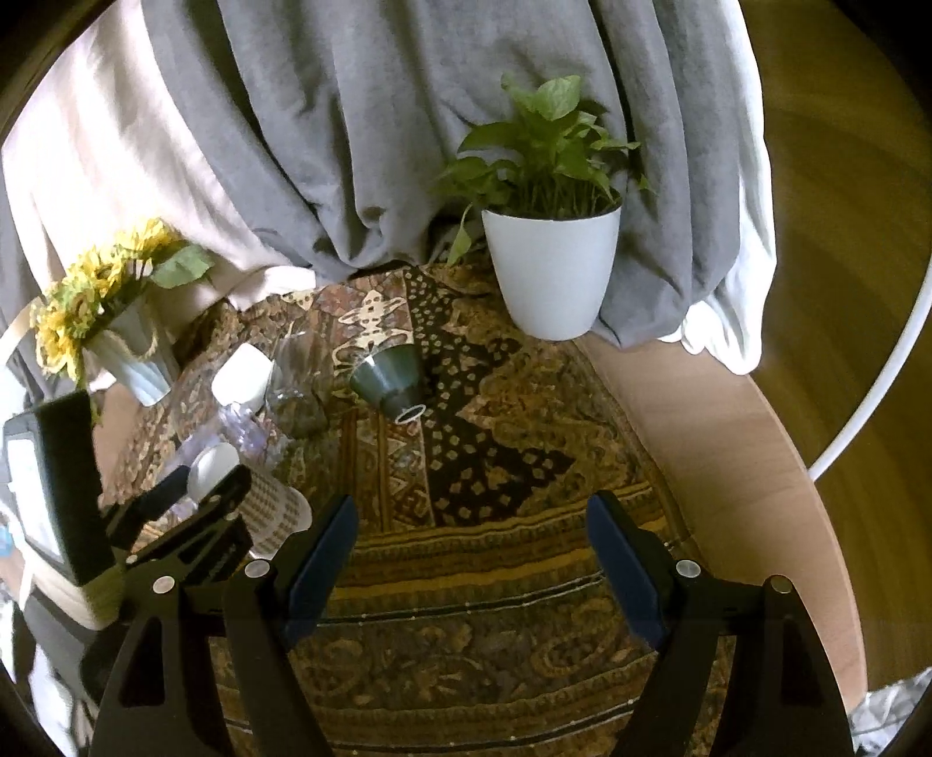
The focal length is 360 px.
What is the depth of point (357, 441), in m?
0.327
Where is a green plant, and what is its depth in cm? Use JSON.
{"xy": [564, 164], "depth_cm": 23.0}
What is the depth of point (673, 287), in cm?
30.8
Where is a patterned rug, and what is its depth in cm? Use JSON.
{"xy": [473, 629], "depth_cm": 20.4}
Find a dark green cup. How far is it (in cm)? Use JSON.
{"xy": [386, 379], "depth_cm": 30.7}
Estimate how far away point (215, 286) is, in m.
0.455
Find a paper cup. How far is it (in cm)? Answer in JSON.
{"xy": [276, 510], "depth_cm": 23.4}
